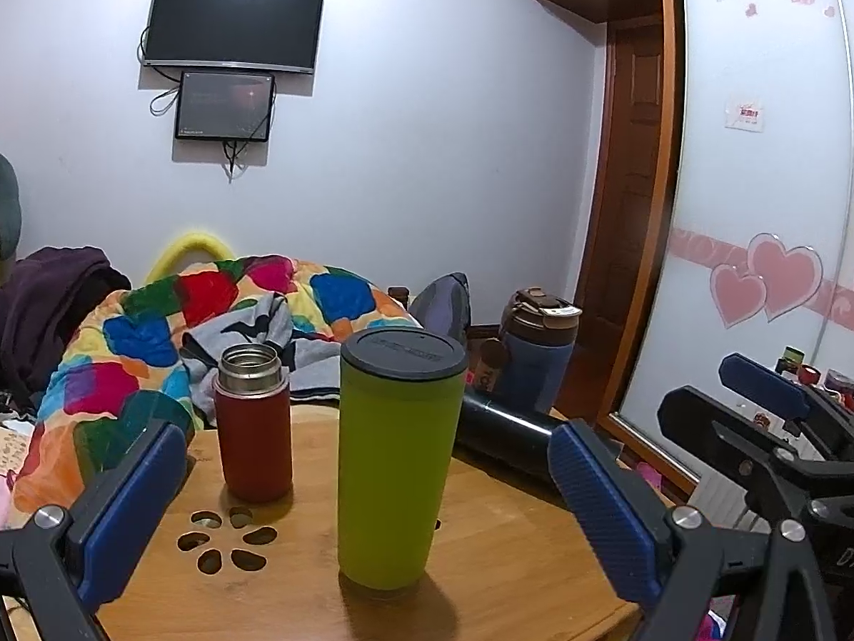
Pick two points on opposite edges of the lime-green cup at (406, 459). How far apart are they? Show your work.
True size ≈ 5.9 cm
Opposite edges: (339, 455), (449, 463)
Size in the image = √((449 - 339)² + (463 - 455)²) = 110 px
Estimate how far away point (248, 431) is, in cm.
31.3
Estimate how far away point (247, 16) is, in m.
1.548
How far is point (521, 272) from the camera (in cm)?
250.8
